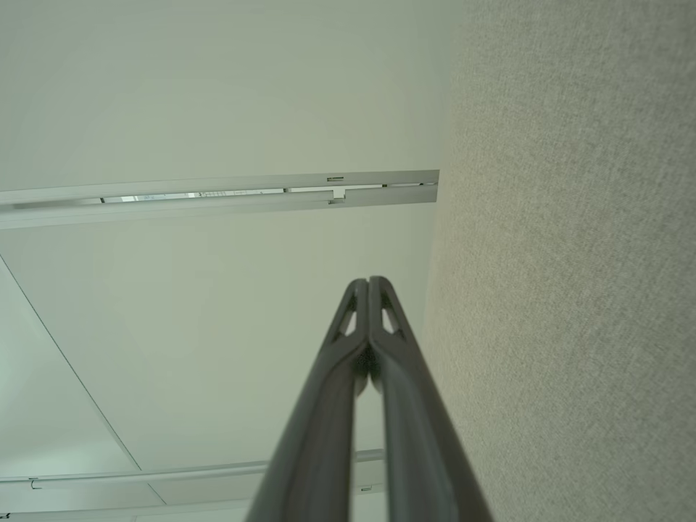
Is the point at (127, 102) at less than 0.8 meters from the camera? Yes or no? Yes.
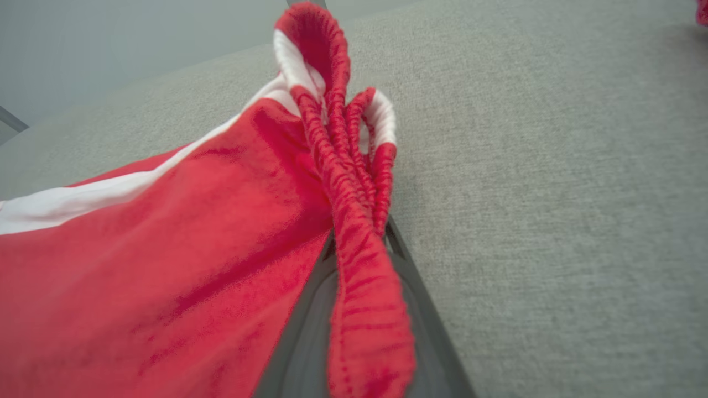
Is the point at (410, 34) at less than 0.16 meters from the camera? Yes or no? No.
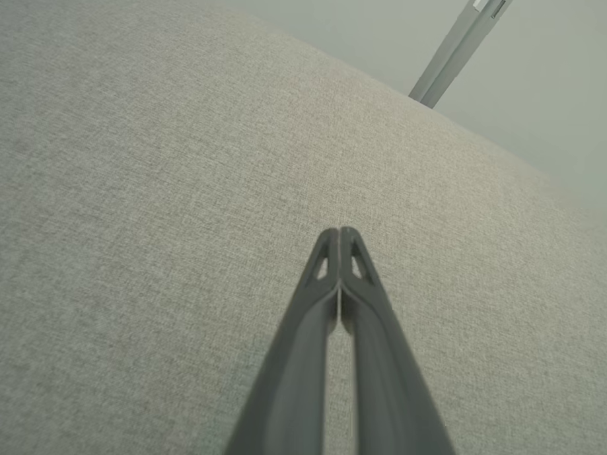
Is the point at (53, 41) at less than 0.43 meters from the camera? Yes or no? Yes.
